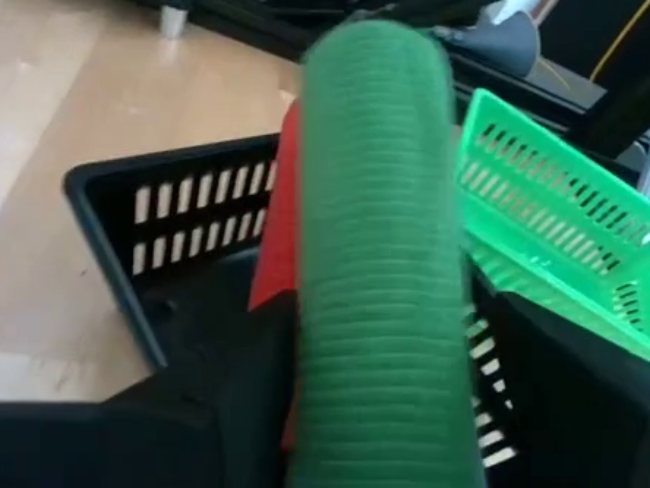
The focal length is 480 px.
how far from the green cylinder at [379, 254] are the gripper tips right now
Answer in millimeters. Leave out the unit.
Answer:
24
